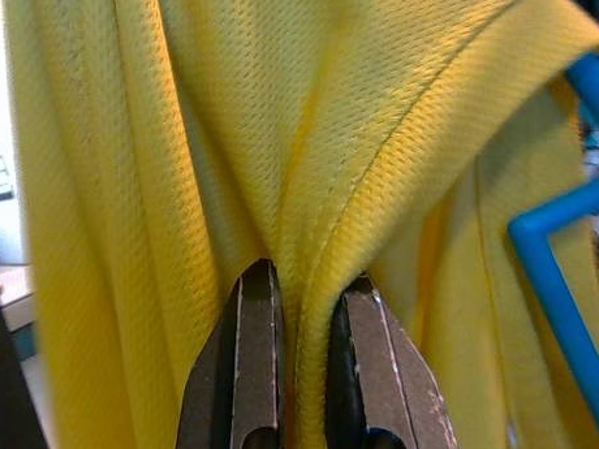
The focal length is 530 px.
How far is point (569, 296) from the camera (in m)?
0.115
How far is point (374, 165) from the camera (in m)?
0.085
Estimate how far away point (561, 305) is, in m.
0.115
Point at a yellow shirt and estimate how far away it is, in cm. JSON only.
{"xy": [231, 128], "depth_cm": 10.3}
